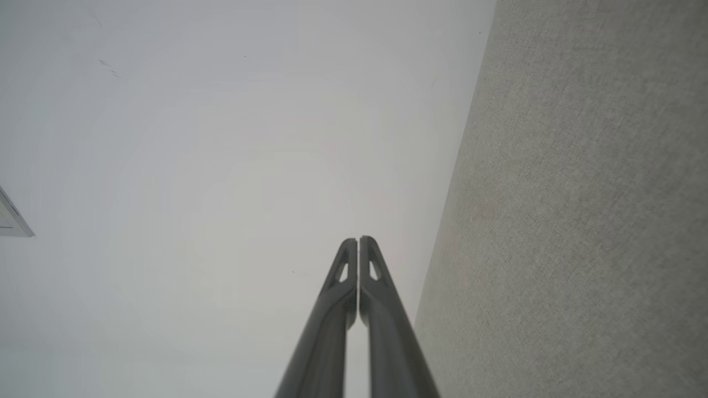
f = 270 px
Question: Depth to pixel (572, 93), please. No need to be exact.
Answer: Somewhere near 7 inches.

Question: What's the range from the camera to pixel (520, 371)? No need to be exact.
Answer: 9 inches, roughly.

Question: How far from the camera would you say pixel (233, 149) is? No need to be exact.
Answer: Roughly 21 inches from the viewpoint.

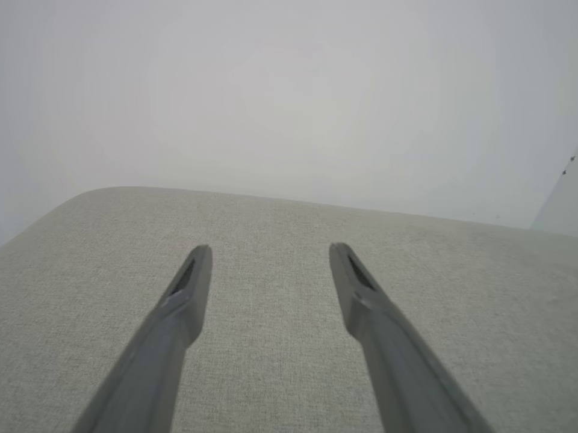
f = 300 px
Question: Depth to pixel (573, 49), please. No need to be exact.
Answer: Somewhere near 23 inches.

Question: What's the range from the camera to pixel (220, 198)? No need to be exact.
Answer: 18 inches, roughly.

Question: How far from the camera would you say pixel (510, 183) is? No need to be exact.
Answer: Roughly 29 inches from the viewpoint.

